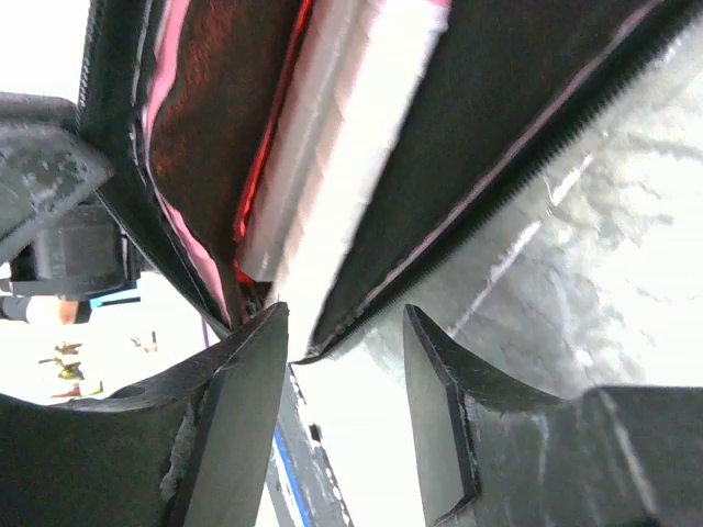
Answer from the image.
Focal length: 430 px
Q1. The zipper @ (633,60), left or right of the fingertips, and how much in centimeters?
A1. Right: 6.5 cm

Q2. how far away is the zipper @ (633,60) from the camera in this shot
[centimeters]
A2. 9.3 cm

